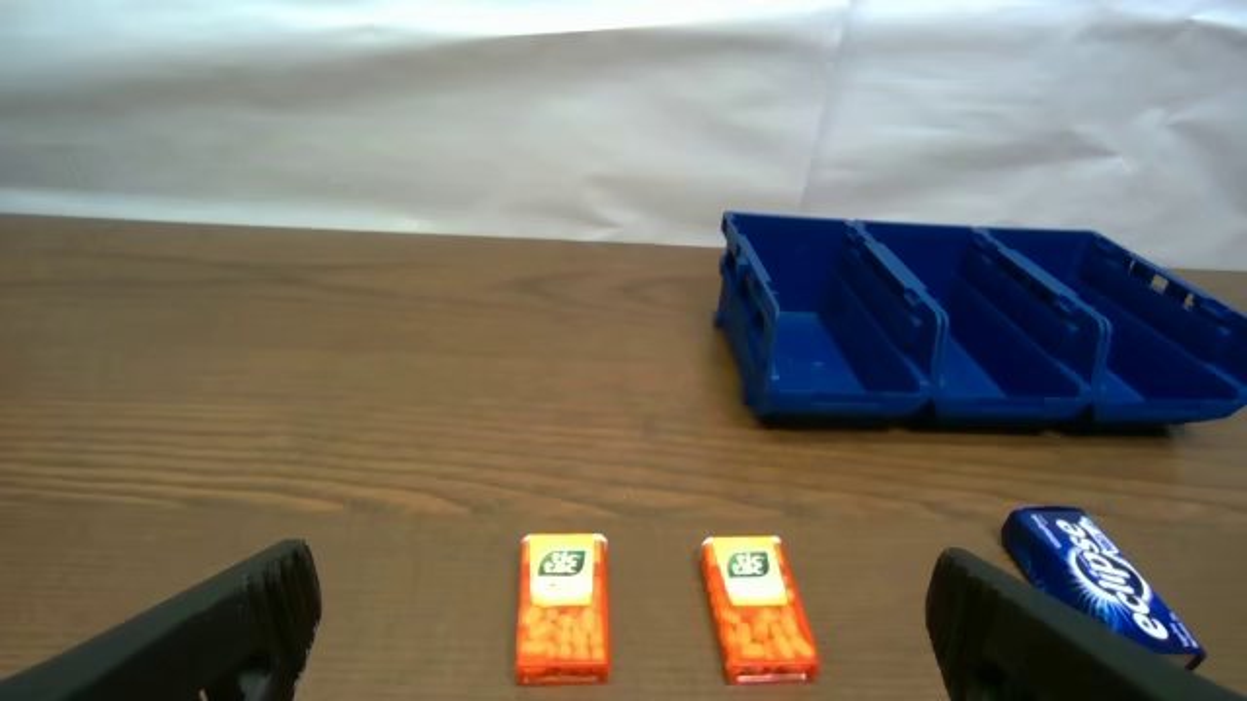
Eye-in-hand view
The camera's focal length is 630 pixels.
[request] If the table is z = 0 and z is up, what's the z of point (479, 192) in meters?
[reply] 0.045
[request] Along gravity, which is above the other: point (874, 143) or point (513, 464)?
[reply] point (874, 143)
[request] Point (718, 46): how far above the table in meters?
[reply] 0.177
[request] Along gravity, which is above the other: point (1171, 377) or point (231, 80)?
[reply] point (231, 80)
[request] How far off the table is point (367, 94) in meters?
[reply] 0.122
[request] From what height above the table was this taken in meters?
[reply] 0.241
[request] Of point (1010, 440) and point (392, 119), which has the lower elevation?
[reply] point (1010, 440)
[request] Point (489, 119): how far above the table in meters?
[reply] 0.109
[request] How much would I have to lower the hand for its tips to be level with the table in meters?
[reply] 0.159
